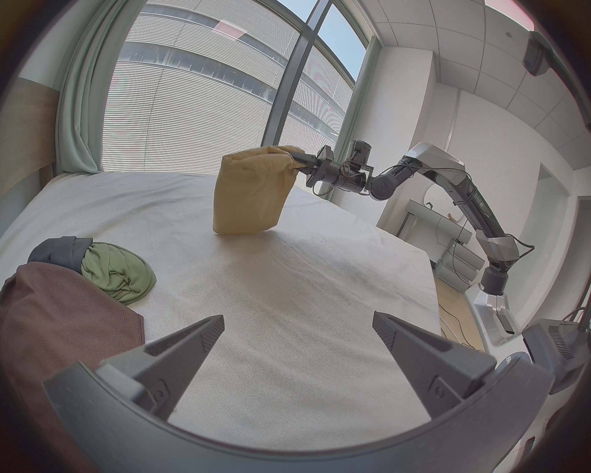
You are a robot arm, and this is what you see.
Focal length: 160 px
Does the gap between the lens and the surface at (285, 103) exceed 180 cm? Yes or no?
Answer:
no
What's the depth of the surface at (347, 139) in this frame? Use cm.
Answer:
179.1 cm
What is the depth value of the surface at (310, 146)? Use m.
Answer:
1.667 m
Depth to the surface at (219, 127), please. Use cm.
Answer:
101.4 cm
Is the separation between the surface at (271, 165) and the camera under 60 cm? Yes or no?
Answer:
yes
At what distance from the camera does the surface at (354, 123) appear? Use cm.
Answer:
172.1 cm
